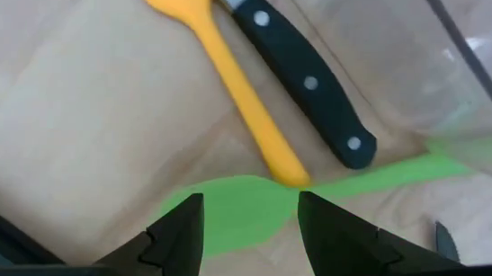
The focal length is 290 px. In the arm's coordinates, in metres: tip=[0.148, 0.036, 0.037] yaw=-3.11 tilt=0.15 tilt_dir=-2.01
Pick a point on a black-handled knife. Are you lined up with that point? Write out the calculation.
Black-handled knife: at (296, 63)
Spot straight below the gripper: (239, 178)
Offset right in the picture: about 0.026 m
Offset up in the picture: about 0.052 m
Picture right, in the arm's axes = (cos(yaw), sin(yaw)) = (cos(-3.11), sin(-3.11)) = (-1.000, -0.032)
Picture up, in the arm's axes = (-sin(yaw), cos(yaw)) = (0.032, -1.000)
Move = offset right * picture right + offset up * picture up = 0.026 * (-1.000, -0.032) + 0.052 * (0.032, -1.000) = (-0.024, -0.053) m
New position = tip + move = (0.148, 0.036) + (-0.024, -0.053) = (0.124, -0.017) m
Length of the move = sqrt((-0.024)^2 + (-0.053)^2) = 0.058 m
Lined up (within 0.02 m)? 0.058 >= 0.02, so no
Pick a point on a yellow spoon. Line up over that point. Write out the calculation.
Yellow spoon: at (182, 1)
Spot straight below the gripper: (239, 178)
Offset right in the picture: about -0.024 m
Offset up in the picture: about 0.080 m
Picture right, in the arm's axes = (cos(yaw), sin(yaw)) = (cos(-3.11), sin(-3.11)) = (-1.000, -0.032)
Picture up, in the arm's axes = (-sin(yaw), cos(yaw)) = (0.032, -1.000)
Move = offset right * picture right + offset up * picture up = -0.024 * (-1.000, -0.032) + 0.080 * (0.032, -1.000) = (0.027, -0.079) m
New position = tip + move = (0.148, 0.036) + (0.027, -0.079) = (0.175, -0.043) m
Length of the move = sqrt(0.027^2 + (-0.079)^2) = 0.083 m
Already lined up (within 0.02 m)? 0.083 >= 0.02, so no
